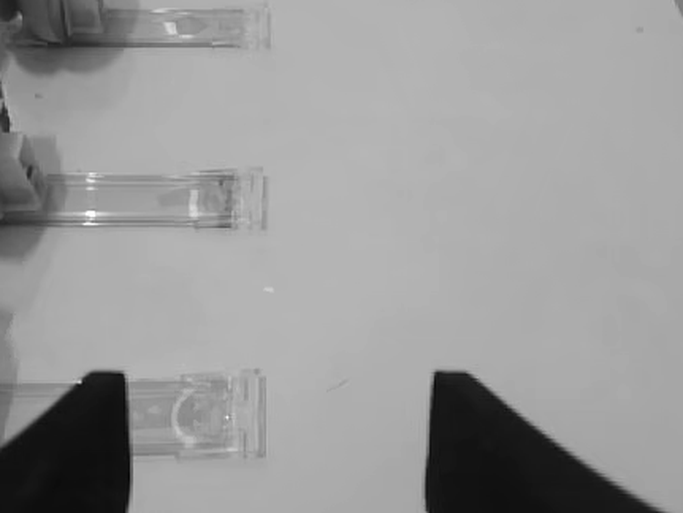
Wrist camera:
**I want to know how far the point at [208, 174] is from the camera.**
40.4 cm from the camera.

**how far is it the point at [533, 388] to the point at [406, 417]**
About 5.9 cm apart.

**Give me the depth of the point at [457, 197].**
Roughly 41.1 cm from the viewpoint.

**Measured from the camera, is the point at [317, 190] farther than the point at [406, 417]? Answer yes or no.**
Yes.

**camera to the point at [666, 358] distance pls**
36.4 cm, roughly.

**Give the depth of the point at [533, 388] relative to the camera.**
Close to 34.6 cm.

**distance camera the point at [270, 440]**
Roughly 31.6 cm from the viewpoint.

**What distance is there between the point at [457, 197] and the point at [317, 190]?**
Roughly 7.3 cm in a straight line.

